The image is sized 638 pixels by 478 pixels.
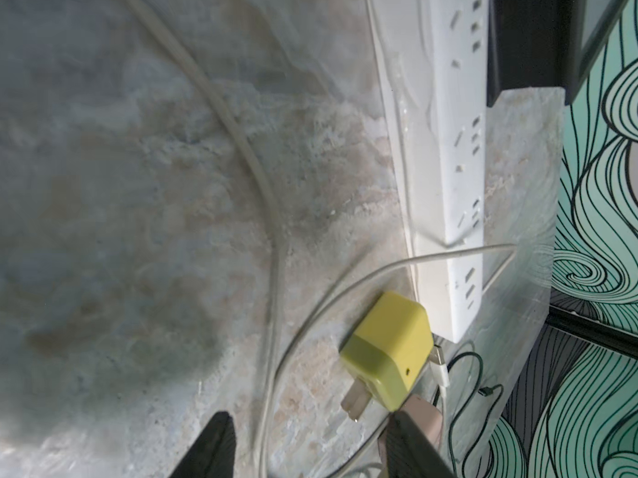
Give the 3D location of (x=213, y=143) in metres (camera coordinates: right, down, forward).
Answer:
(-0.032, -0.027, 0.093)

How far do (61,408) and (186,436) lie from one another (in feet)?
0.148

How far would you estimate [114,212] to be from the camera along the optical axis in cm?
7.9

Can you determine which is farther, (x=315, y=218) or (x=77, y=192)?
(x=315, y=218)

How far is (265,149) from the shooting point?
0.105 meters

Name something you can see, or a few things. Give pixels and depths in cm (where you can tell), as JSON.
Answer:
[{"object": "yellow cube-shaped plug adapter", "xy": [390, 348], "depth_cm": 15.0}, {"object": "long white power strip", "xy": [455, 160], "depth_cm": 14.3}, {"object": "grey marbled counter", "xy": [67, 208], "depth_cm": 7.2}, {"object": "thin white cable", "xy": [273, 302]}]

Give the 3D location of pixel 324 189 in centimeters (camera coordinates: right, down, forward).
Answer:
(0.2, -1.9, 12.9)

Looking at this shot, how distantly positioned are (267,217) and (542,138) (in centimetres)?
30.8

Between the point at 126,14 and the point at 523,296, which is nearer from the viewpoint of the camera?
the point at 126,14

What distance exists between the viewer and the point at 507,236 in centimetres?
31.3

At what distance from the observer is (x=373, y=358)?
14.9 cm

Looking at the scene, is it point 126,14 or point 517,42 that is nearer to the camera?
point 126,14

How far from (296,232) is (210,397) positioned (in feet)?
0.224

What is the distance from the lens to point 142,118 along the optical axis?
0.258 feet

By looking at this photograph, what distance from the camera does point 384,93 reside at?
13.5 cm

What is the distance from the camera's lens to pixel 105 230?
0.079 m

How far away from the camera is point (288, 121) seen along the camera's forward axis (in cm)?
10.9

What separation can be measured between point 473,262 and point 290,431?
13.7 centimetres
